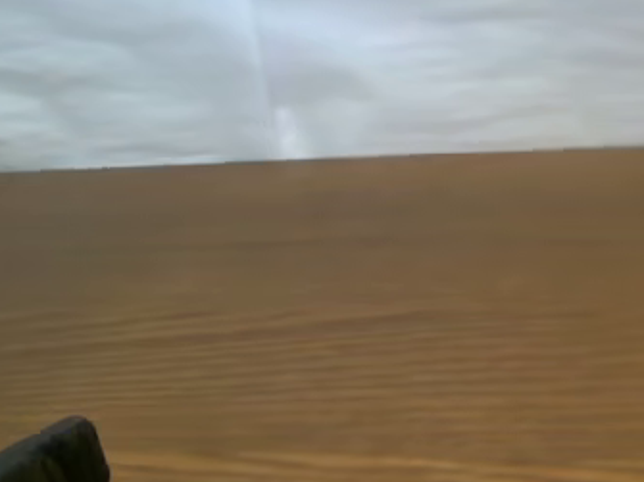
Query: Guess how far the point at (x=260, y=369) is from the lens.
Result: Approximately 38.7 centimeters.
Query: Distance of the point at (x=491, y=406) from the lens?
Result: Approximately 32.5 centimeters.
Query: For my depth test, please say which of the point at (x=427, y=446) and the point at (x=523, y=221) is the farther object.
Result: The point at (x=523, y=221).
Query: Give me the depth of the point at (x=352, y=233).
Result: Approximately 51.3 centimeters.
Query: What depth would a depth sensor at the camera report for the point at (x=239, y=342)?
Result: Approximately 41.3 centimeters.
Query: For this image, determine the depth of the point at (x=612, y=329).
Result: Approximately 35.9 centimeters.
